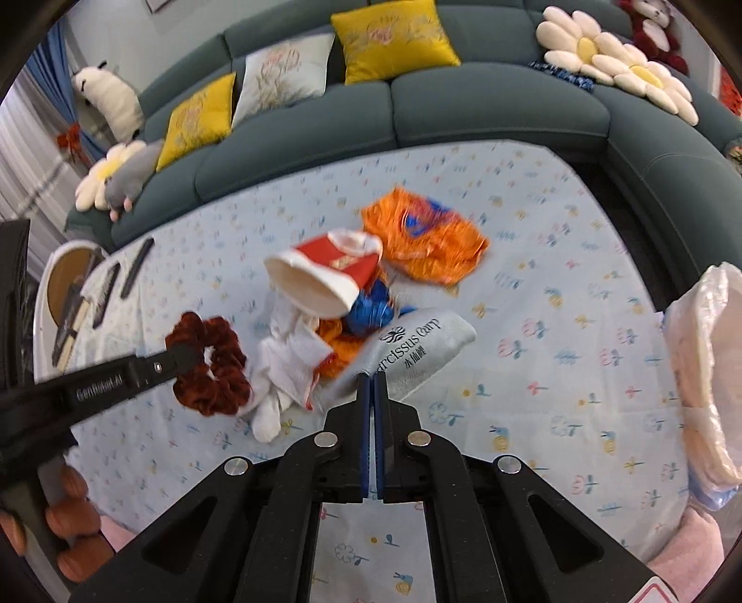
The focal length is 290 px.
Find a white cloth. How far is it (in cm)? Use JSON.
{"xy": [288, 362], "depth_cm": 21.8}
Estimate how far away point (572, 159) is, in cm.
67.0
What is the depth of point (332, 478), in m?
0.069
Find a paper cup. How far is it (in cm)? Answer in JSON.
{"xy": [320, 283], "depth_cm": 20.6}
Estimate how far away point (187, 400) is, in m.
0.151
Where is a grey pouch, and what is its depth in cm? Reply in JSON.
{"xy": [418, 348], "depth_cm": 13.8}
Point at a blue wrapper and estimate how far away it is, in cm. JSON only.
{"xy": [371, 311], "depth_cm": 23.5}
